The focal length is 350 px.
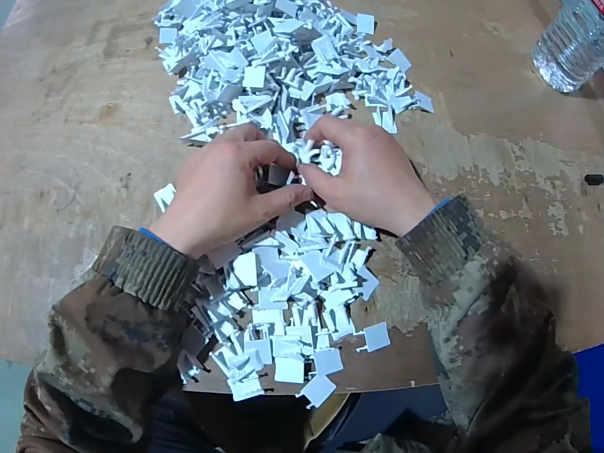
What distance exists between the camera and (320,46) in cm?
36.8

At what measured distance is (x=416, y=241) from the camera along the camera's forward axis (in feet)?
0.933

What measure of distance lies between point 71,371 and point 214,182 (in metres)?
0.203

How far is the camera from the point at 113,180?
1.189 ft

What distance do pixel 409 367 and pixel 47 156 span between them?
1.642ft

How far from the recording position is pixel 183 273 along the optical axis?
270 mm

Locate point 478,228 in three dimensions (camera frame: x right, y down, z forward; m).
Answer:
(0.164, 0.001, 0.297)

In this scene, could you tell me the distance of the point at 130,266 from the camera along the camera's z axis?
0.260 meters

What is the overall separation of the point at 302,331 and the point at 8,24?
31.57 inches

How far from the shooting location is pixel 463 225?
0.286 metres

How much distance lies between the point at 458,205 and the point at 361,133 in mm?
109

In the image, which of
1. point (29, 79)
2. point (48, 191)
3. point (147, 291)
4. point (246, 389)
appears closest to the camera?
point (147, 291)

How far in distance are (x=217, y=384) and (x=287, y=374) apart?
70 mm

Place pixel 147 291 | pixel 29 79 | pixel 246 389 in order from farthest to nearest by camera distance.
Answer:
pixel 29 79 > pixel 246 389 > pixel 147 291

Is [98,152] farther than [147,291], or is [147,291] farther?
[98,152]

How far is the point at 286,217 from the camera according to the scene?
1.121ft

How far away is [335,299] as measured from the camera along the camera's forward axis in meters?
0.336

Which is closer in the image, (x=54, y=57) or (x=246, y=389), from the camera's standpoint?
(x=246, y=389)

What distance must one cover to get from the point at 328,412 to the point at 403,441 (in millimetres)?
215

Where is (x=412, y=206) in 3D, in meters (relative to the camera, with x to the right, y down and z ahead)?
(0.094, -0.017, 0.289)

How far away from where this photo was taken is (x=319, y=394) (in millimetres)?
308

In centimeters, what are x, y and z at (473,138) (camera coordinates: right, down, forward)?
(21.9, -10.9, 39.8)

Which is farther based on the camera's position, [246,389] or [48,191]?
[48,191]
